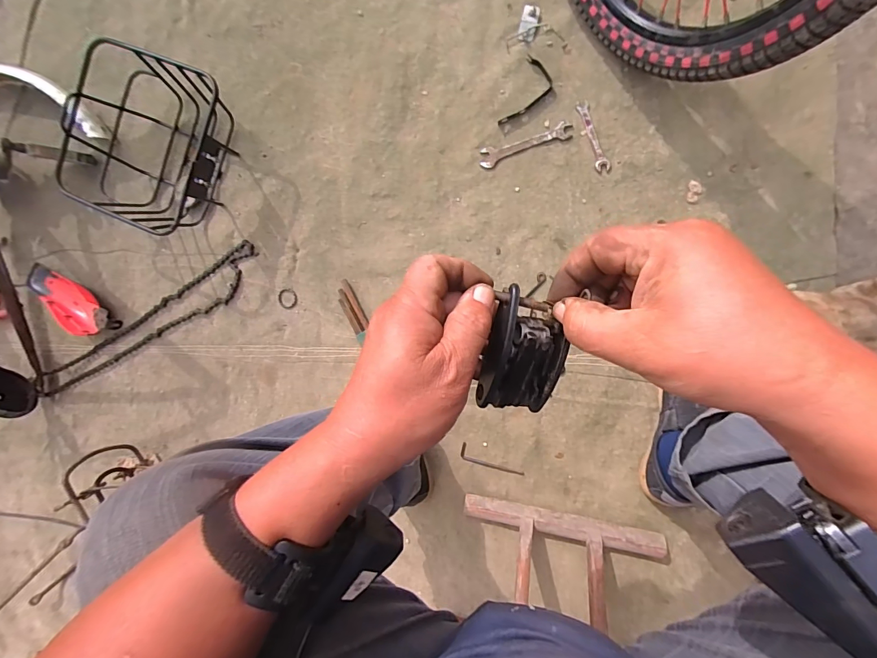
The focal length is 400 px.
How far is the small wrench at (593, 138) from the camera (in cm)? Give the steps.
Edges: (579, 104), (605, 173)
True size parallel to the image plane: about 12.1 cm
Size in the image = sqrt((605 - 579)^2 + (173 - 104)^2) = 74 px
Distance = focal length * true size / size in the image = 400 * 12.1 / 74 = 65.4 cm
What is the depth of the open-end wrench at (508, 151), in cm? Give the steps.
Edges: (478, 162), (572, 130)
True size parallel to the image plane: about 16.4 cm
Size in the image = sqrt((572 - 478)^2 + (162 - 130)^2) = 99 px
Distance = focal length * true size / size in the image = 400 * 16.4 / 99 = 66.3 cm
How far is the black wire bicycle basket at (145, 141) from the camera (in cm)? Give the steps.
Edges: (68, 94), (236, 155)
True size parallel to the image plane: about 30.4 cm
Size in the image = sqrt((236 - 68)^2 + (155 - 94)^2) = 179 px
Distance = focal length * true size / size in the image = 400 * 30.4 / 179 = 67.9 cm
